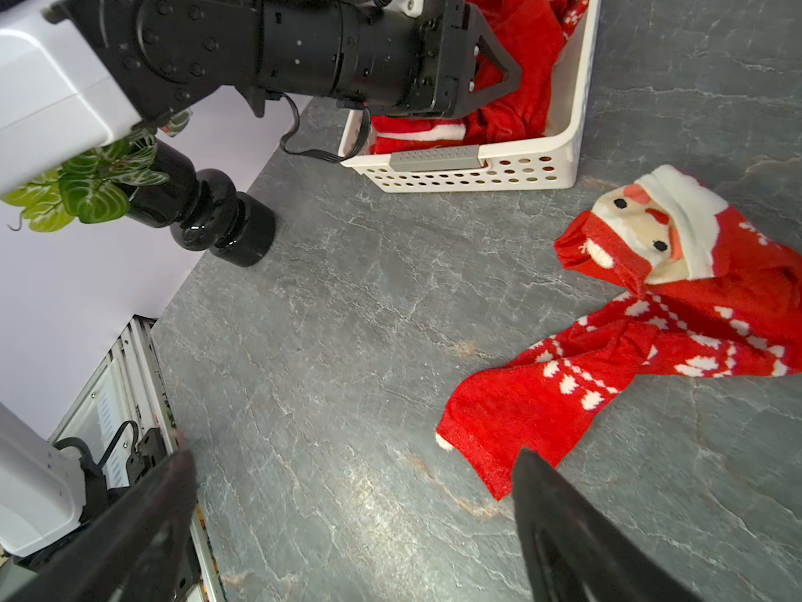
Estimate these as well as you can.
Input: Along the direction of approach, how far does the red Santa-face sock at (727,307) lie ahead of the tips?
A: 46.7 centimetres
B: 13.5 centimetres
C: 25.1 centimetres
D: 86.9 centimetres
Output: B: 13.5 centimetres
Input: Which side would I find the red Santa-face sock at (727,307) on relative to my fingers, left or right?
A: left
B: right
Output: B: right
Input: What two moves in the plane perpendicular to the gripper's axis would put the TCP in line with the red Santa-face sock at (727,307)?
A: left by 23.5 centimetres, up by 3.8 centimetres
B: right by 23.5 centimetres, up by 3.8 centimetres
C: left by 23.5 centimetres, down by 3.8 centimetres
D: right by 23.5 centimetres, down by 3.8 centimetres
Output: D: right by 23.5 centimetres, down by 3.8 centimetres
